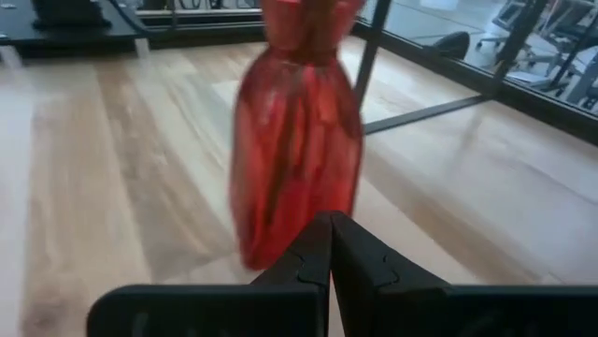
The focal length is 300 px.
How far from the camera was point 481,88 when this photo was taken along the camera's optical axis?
13.19 inches

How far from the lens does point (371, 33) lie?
0.187m

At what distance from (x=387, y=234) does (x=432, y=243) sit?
2.4 cm

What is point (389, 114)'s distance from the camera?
0.272m

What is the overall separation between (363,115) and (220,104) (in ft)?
0.398

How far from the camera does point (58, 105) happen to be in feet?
0.735

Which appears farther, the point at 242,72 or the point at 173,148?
the point at 242,72

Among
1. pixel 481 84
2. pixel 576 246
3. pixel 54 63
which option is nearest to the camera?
pixel 576 246

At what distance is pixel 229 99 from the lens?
261 mm

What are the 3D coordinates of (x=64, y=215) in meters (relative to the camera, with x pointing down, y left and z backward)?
(0.022, 0.116, -0.147)

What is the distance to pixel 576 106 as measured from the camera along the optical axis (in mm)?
285

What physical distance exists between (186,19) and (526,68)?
3.534 meters

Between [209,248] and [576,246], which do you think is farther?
[576,246]

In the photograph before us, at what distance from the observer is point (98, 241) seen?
138mm

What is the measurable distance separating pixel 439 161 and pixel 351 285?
0.175 meters

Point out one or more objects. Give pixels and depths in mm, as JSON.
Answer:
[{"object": "small red vase", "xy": [294, 140], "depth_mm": 111}]

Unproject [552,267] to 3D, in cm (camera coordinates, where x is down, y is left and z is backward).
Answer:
(5.0, -13.1, -15.6)

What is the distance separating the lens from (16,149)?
181mm
